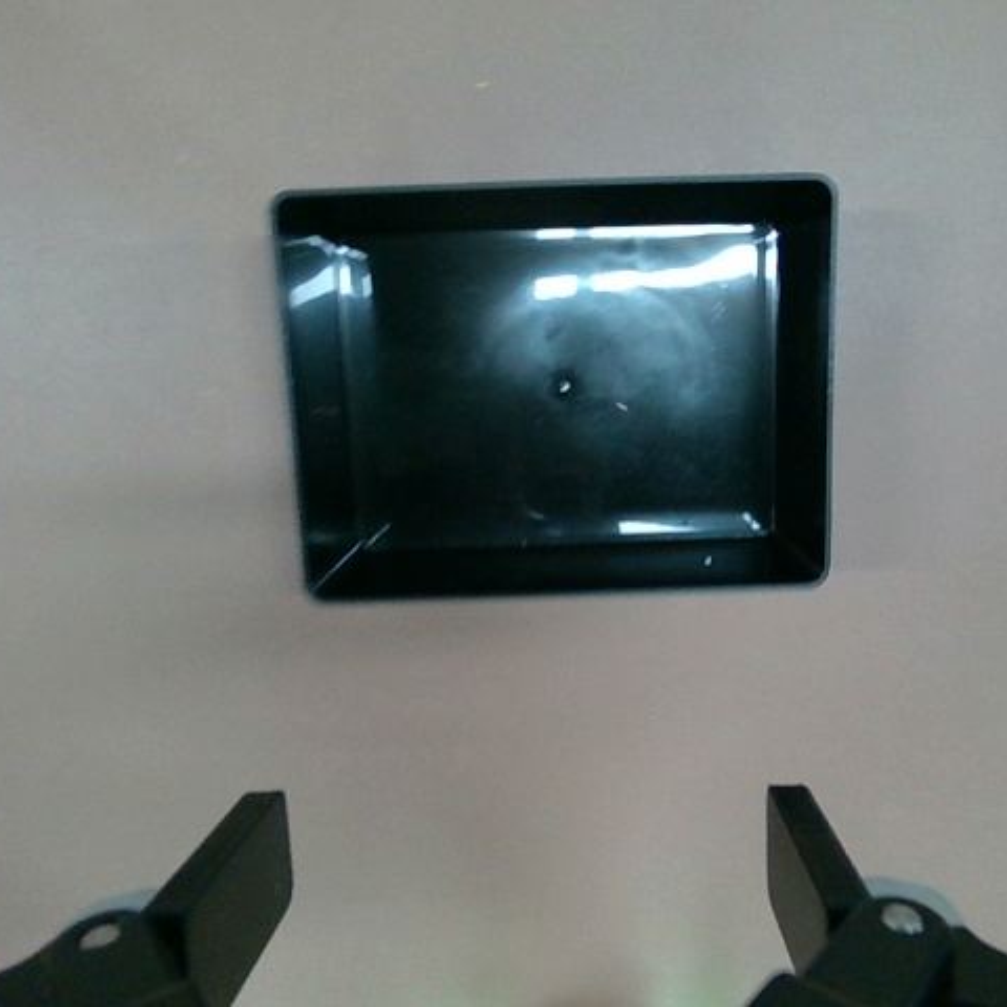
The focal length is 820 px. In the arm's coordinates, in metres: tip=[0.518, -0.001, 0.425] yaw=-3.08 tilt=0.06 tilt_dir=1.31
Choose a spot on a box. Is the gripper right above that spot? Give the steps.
Box: pixel (808, 380)
Spot straight below the gripper: (572, 487)
Error right in the image ≈ 0.152 m
Error up in the image ≈ 0.075 m
Image right, in the arm's axes = (cos(yaw), sin(yaw)) = (cos(-3.08), sin(-3.08)) = (-0.998, -0.062)
Image up, in the arm's axes = (-sin(yaw), cos(yaw)) = (0.062, -0.998)
Move = error right × image right + error up × image up = 0.152 × (-0.998, -0.062) + 0.075 × (0.062, -0.998) = (-0.147, -0.084) m
Goal = tip + move = (0.518, -0.001) + (-0.147, -0.084) = (0.371, -0.085) m
Distance to move = √((-0.147)² + (-0.084)²) = 0.169 m
Lined up (within 0.02 m)? 0.169 ≥ 0.02, so no
